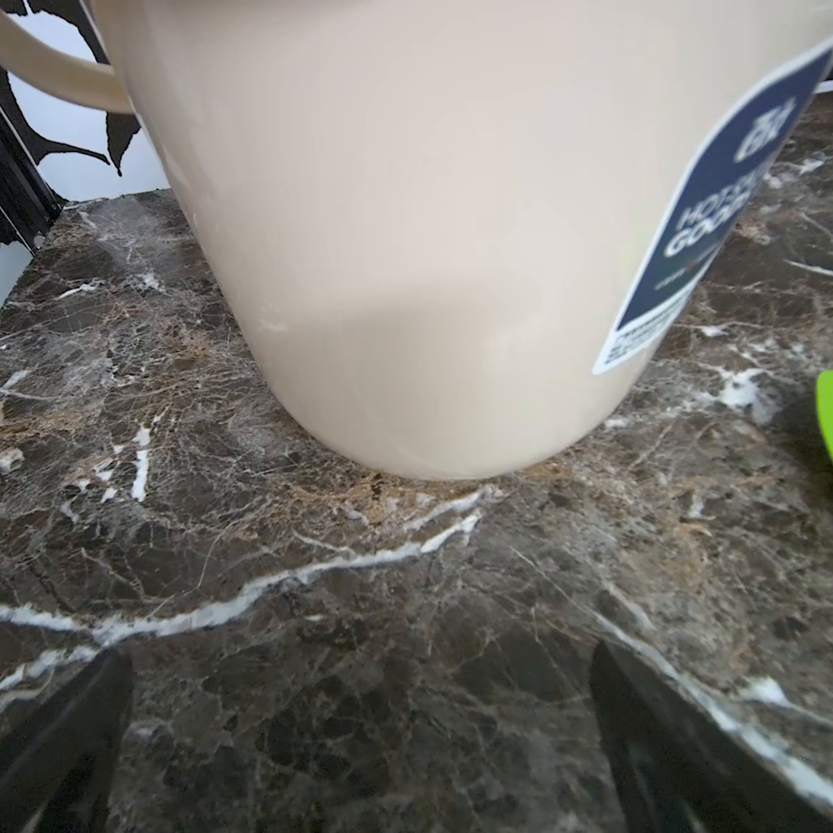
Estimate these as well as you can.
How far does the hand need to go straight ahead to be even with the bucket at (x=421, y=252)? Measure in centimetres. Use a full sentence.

Depth-wise, along the approach, the bucket at (x=421, y=252) lies in front of the fingers by 3.4 centimetres.

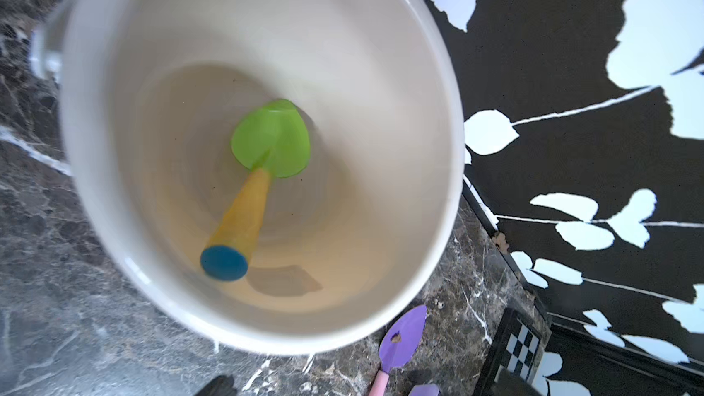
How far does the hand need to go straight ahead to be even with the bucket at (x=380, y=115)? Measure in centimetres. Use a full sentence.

Depth-wise, along the approach, the bucket at (x=380, y=115) lies in front of the fingers by 17.7 centimetres.

